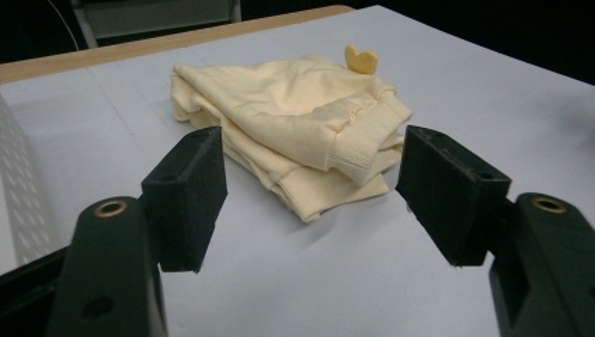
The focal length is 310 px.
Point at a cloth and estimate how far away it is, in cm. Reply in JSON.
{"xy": [309, 115], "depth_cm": 21.4}
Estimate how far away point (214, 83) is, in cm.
25.2
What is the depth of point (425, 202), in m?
0.096
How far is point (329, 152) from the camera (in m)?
0.196
